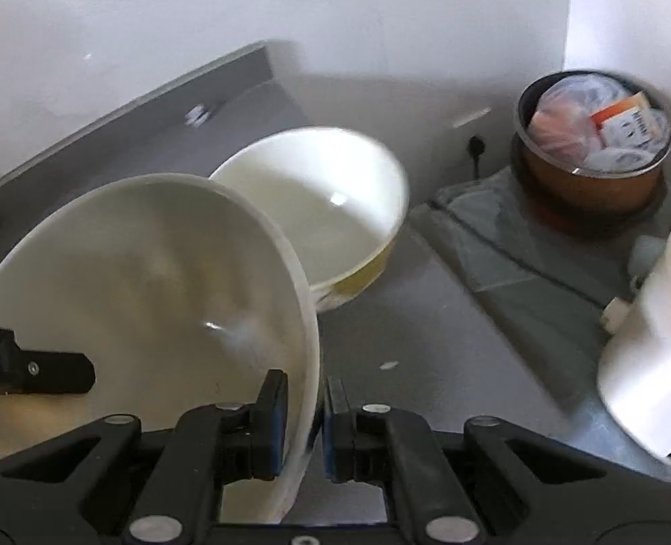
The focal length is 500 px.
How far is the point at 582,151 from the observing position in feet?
1.976

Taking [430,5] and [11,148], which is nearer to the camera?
[11,148]

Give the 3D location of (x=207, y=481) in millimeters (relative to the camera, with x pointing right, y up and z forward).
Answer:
(-18, -31, 67)

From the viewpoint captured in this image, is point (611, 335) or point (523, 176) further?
point (523, 176)

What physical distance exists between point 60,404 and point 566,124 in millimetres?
685

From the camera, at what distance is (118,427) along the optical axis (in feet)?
0.269

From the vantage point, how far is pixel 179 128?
0.556 meters

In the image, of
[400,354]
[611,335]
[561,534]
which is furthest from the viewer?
[611,335]

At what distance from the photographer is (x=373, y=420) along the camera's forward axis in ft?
0.318

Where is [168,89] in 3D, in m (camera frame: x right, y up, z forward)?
(-0.193, 0.214, 0.529)

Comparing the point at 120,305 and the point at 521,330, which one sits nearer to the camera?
the point at 120,305

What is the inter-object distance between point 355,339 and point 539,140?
1.495 ft

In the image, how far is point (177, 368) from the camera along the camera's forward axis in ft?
0.618

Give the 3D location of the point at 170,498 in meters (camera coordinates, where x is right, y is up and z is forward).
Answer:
(-0.022, -0.031, 0.061)

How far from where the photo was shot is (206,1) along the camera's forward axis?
48.7 centimetres

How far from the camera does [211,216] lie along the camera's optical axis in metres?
0.162

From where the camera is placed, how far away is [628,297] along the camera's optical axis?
600 mm

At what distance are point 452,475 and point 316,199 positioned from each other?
35.8 cm

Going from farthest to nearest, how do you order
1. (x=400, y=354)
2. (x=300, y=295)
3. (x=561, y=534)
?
(x=400, y=354) > (x=300, y=295) > (x=561, y=534)

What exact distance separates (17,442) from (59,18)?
0.458 meters

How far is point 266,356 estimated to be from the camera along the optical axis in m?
0.174

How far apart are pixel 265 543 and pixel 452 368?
293 mm

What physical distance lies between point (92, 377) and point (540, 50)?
0.900m
